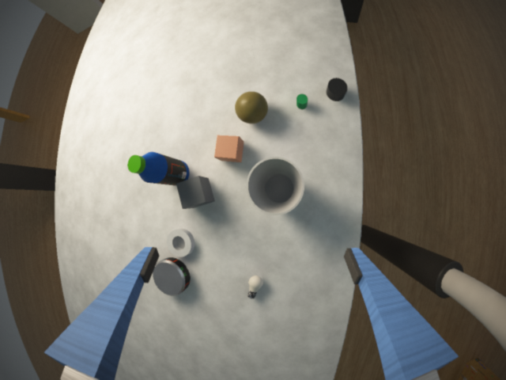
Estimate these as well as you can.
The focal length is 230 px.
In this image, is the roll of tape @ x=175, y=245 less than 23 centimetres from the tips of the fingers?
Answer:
no
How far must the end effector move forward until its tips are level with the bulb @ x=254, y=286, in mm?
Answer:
about 199 millimetres
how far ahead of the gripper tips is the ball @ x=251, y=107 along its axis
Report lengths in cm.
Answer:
about 34.8 centimetres
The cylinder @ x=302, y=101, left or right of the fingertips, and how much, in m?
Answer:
0.094 metres right
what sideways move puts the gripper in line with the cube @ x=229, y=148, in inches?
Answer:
1.8 inches left
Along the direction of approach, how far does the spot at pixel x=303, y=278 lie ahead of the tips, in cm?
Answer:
about 21.3 centimetres
